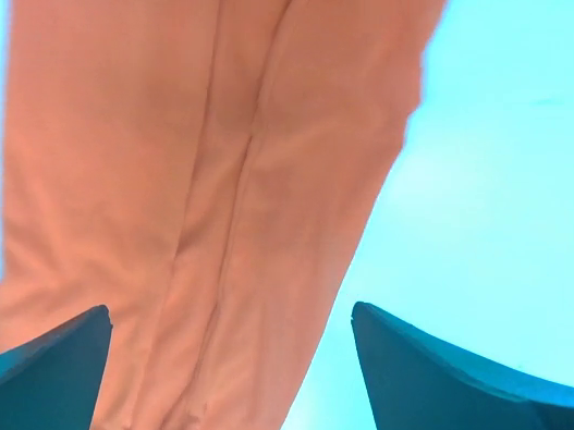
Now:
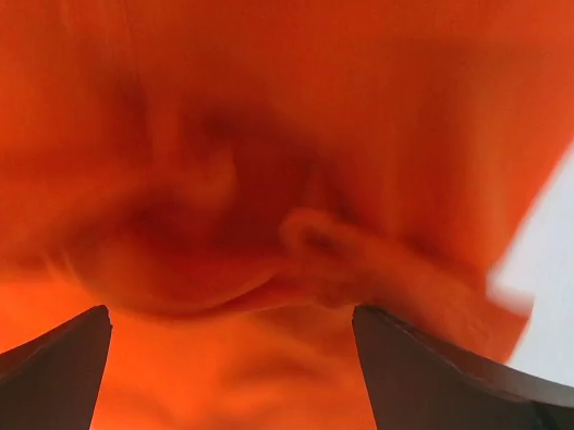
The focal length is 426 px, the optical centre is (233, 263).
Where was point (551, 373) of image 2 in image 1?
[428, 270]
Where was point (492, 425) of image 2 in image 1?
on the gripper
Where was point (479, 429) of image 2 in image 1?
on the gripper
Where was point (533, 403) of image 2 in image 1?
on the gripper
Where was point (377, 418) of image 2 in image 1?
on the gripper
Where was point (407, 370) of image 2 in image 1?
on the gripper
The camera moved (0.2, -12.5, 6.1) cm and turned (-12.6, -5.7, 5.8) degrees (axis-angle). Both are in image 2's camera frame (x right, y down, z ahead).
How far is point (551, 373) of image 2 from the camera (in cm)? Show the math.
In image 1: (428, 270)
Lens distortion: small
With the camera's turn undone = (428, 270) rotated by (12.6, 5.7, -5.8) degrees = (483, 149)
Disparity in y = 149 - 373 = -224 px
Pixels from centre = 149 - 263 = -114 px
Depth = (focal length * move down - pixels from centre * move ahead) / disparity = (426 * (-12.5) - (-114) * 6.1) / (-224) = (-5325 - (-695.4)) / (-224) = -4629.6 / (-224) = 20.7 cm
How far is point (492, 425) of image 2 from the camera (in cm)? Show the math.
In image 1: it moves with the camera, so can't triangulate
Depth: about 7.0 cm
